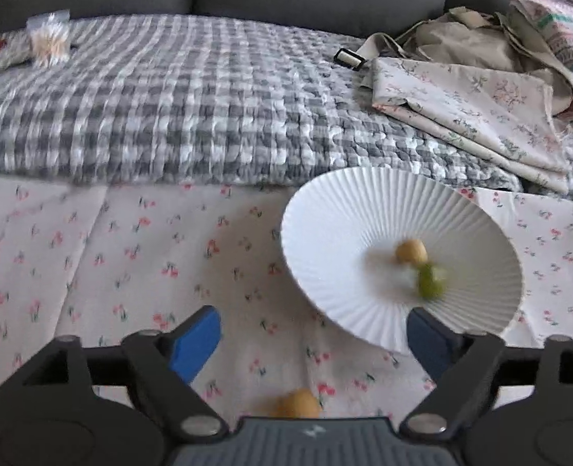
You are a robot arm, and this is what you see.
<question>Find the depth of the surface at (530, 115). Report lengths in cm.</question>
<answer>49.7 cm or so.</answer>
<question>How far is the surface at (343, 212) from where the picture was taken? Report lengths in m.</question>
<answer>Maybe 0.353 m.</answer>
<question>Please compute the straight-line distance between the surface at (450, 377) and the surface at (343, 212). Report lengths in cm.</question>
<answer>Roughly 28.5 cm.</answer>
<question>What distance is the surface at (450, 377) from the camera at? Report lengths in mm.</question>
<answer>74 mm from the camera.</answer>
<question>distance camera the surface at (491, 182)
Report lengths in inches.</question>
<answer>About 16.2 in.</answer>
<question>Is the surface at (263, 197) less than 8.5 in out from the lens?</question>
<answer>no</answer>
